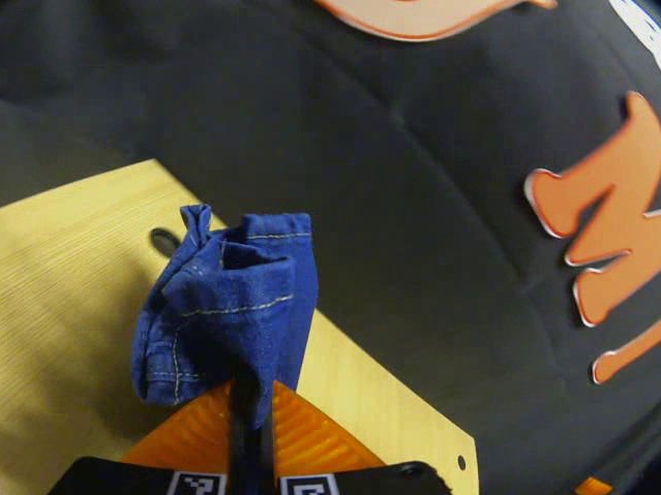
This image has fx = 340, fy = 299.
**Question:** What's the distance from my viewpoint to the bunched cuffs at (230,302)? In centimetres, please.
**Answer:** 10.9 cm

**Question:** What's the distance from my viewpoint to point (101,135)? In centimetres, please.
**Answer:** 37.7 cm

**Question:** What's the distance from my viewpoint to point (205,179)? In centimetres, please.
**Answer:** 45.2 cm

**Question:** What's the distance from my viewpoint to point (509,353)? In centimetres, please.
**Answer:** 54.7 cm

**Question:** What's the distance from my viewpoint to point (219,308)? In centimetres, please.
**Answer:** 10.9 cm

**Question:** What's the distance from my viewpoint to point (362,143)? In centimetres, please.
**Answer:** 40.1 cm

